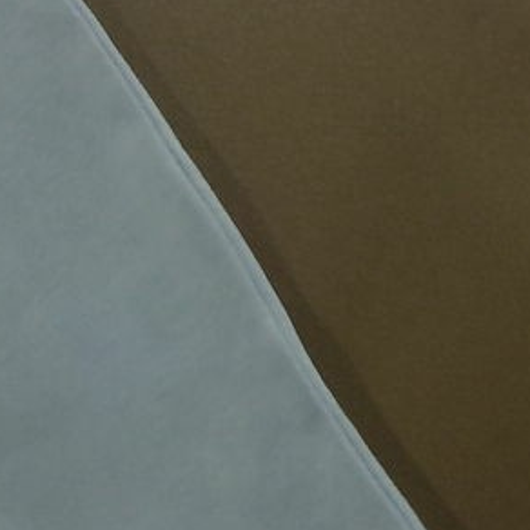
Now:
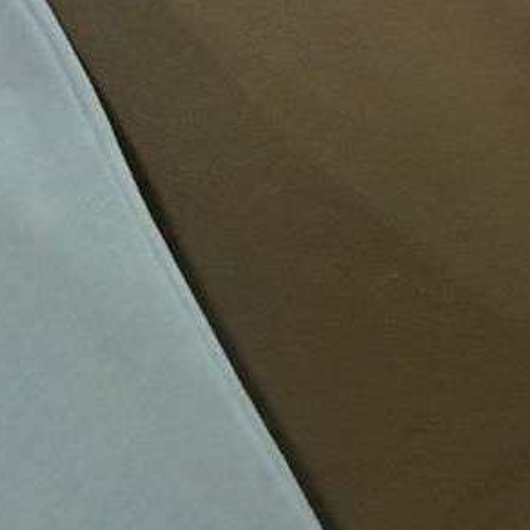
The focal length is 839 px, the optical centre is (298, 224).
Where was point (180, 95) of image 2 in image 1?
[399, 344]
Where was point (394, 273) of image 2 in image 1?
out of view
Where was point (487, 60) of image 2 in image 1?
out of view
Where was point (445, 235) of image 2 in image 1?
out of view
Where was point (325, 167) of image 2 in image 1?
out of view
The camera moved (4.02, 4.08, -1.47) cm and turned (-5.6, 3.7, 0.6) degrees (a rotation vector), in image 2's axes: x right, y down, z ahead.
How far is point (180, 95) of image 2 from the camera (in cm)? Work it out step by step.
In image 1: (399, 344)
Lens distortion: small
Without the rotation = (399, 344) rotated by (5.6, -3.7, -0.6) degrees = (344, 260)
Parallax in y = 260 - 95 = 165 px
Pixels from centre = 260 - 224 = 36 px
Depth = (focal length * move down - pixels from centre * move ahead) / parallax = (839 * 4.08 - 36 * (-1.47)) / 165 = (3423.12 - (-52.92)) / 165 = 3476.04 / 165 = 21.1 cm
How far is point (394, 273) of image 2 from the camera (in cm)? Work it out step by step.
In image 1: out of view, so can't triangulate
Depth by eye ≈ 20.0 cm
